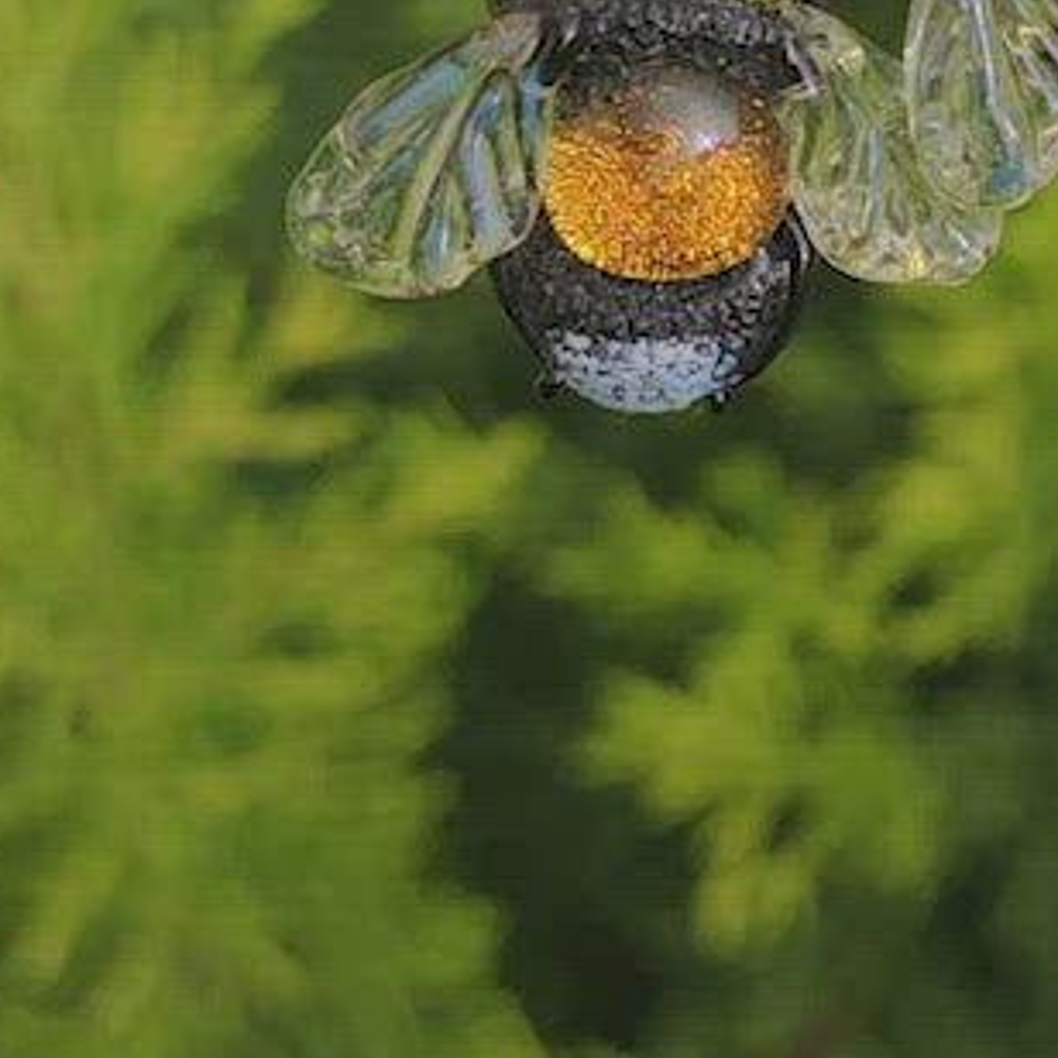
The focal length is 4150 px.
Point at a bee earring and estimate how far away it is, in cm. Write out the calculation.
Position in the image: (640, 142)
Edge pixels: (290, 211), (901, 101)
Size in the image = √((901 - 290)² + (211 - 101)²) = 621 px
Actual size ≈ 2.3 cm
Distance from the camera = focal length · actual size / size in the image = 4150 · 2.3 / 621 = 15.4 cm
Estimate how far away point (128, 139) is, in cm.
22.0
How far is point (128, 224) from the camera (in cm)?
22.0
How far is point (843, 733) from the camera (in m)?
0.225
